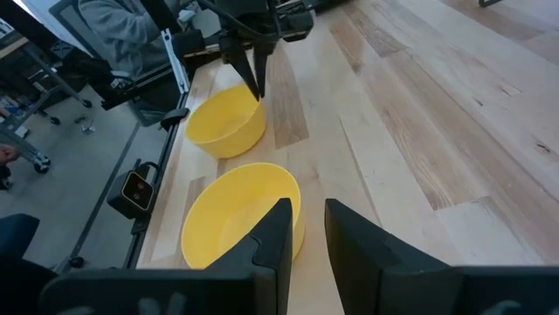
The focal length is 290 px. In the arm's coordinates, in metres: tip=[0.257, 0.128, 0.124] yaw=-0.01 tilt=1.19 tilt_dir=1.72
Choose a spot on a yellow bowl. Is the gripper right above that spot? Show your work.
Yellow bowl: pixel (210, 128)
Where the gripper would land: below the image
Gap right in the image ~ -0.173 m
Gap up in the image ~ 0.273 m
Image right, in the arm's axes = (cos(yaw), sin(yaw)) = (cos(-0.01), sin(-0.01)) = (1.000, -0.010)
Image up, in the arm's axes = (-sin(yaw), cos(yaw)) = (0.010, 1.000)
Move = gap right * image right + gap up * image up = -0.173 * (1.000, -0.010) + 0.273 * (0.010, 1.000) = (-0.170, 0.275) m
Target = tip + move = (0.257, 0.128) + (-0.170, 0.275) = (0.087, 0.403) m
Length of the move = sqrt((-0.170)**2 + 0.275**2) = 0.323 m
Lined up (within 0.02 m)? 0.323 >= 0.02, so no
